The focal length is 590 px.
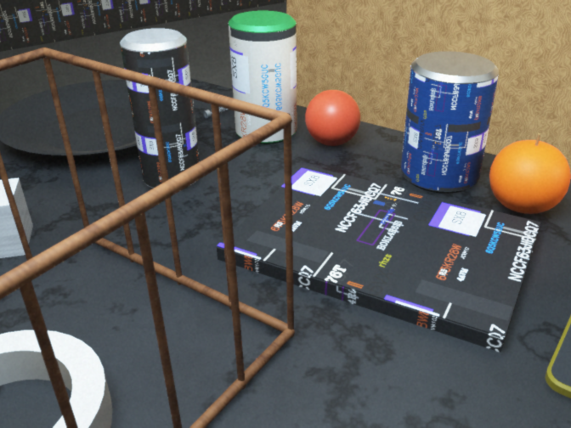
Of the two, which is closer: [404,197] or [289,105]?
[404,197]

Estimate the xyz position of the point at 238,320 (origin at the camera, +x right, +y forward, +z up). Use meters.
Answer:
(-0.025, 0.319, -0.057)

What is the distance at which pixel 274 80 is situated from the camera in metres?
0.581

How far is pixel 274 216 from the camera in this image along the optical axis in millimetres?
480

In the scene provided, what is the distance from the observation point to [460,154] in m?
0.506

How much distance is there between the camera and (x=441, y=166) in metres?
0.513

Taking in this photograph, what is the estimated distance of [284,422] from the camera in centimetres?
32.7

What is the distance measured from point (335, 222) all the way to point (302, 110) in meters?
0.257

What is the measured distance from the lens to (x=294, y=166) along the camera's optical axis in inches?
22.81

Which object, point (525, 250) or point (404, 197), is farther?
point (404, 197)

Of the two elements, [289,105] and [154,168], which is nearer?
[154,168]

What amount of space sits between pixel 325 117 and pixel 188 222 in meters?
0.177

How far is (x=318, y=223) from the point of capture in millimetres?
471

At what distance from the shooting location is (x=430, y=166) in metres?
0.517

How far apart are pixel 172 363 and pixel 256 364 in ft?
0.173

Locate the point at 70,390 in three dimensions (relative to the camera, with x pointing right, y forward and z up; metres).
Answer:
(-0.124, 0.350, -0.102)

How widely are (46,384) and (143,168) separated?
229 mm
